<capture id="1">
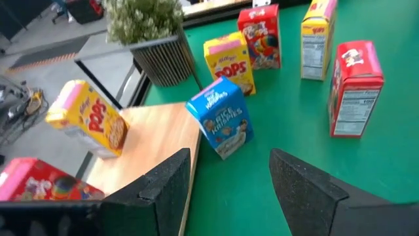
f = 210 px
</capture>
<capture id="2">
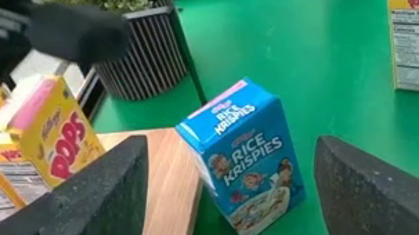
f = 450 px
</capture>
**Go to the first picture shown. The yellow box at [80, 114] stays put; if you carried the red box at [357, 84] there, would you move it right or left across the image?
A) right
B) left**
B

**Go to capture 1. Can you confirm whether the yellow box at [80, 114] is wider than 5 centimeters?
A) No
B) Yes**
B

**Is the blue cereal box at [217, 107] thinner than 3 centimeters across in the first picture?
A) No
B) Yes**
A

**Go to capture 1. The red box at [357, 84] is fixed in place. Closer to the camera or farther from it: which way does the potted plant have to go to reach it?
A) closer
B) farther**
A

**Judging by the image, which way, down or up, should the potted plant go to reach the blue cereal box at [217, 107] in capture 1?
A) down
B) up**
A

